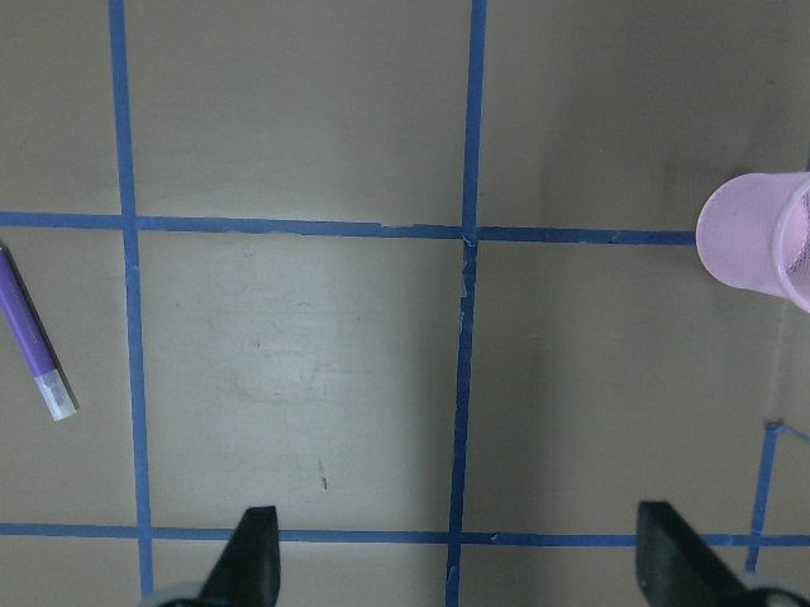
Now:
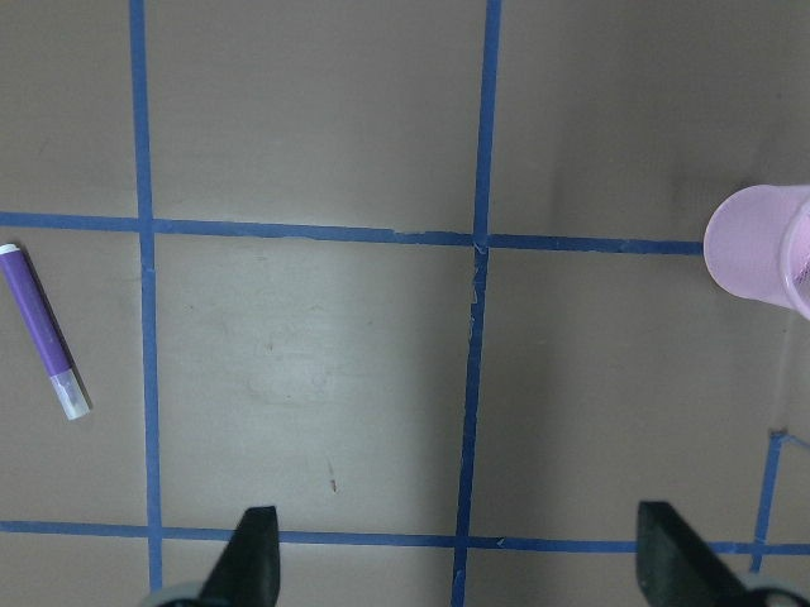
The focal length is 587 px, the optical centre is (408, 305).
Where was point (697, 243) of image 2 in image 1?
[690, 233]
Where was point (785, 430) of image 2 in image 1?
[780, 421]
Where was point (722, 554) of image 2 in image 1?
[720, 549]
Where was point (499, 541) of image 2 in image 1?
[492, 537]
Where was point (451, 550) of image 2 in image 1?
[445, 547]
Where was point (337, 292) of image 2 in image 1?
[324, 288]
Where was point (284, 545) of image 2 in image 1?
[281, 544]
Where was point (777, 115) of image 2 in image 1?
[769, 101]
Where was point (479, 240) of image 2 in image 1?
[467, 233]
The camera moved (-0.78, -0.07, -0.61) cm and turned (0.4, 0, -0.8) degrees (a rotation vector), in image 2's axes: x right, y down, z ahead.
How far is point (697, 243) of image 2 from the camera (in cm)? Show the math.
Same point in image 1: (690, 233)
Lens distortion: small
Corrected for the turn = (690, 233) rotated by (-0.4, 0, 0.8) degrees = (691, 241)
Shift in x = 691 − 697 = -6 px, too small to triangulate
Depth by eye ≈ 43.0 cm
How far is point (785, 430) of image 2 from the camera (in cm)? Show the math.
Same point in image 1: (780, 421)
Lens distortion: small
Corrected for the turn = (780, 421) rotated by (-0.4, 0, 0.8) degrees = (779, 430)
Shift in x = 779 − 785 = -6 px, too small to triangulate
Depth by eye ≈ 45.7 cm
